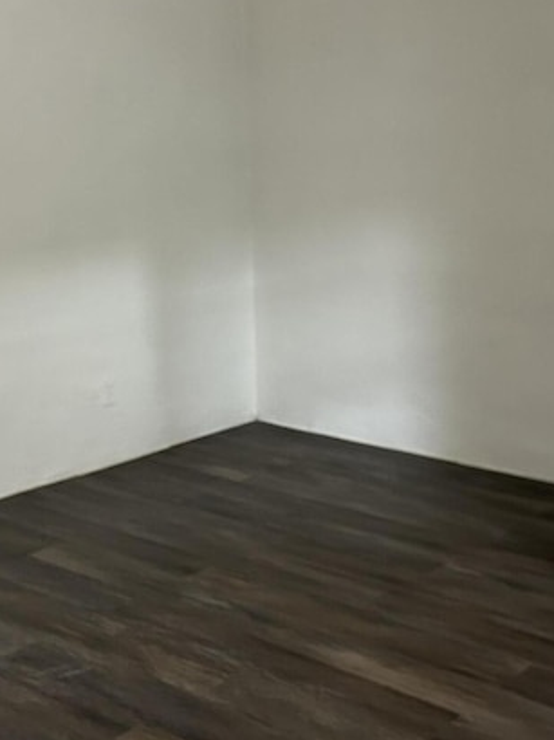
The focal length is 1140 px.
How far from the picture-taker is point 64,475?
5.06 metres

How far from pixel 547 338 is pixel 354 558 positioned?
1353 mm

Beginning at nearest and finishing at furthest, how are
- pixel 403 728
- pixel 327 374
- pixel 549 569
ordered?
pixel 403 728 → pixel 549 569 → pixel 327 374

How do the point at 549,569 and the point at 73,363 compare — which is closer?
the point at 549,569

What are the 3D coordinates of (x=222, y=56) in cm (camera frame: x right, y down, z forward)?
(-26, -148, 550)

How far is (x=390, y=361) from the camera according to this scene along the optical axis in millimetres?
5321

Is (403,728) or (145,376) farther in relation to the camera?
(145,376)

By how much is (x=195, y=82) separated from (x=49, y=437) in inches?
70.5

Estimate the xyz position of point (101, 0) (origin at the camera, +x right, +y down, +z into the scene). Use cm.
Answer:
(-74, -156, 495)

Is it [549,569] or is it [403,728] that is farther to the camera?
[549,569]

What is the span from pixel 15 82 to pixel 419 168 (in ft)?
5.72

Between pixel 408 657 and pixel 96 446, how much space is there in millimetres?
2287

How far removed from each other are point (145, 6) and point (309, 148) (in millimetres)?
976

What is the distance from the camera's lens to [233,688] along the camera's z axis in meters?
3.18

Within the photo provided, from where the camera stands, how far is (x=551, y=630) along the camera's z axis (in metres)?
3.46

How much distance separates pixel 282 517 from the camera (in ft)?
14.9

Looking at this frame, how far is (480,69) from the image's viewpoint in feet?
15.7

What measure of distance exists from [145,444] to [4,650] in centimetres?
204

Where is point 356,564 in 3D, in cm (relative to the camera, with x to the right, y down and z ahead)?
(28, 69, 403)

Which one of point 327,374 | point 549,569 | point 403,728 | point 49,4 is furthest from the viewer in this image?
point 327,374

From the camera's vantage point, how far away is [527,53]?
4621 millimetres

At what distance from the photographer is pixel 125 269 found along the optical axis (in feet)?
17.0

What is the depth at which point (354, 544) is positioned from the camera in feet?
13.9
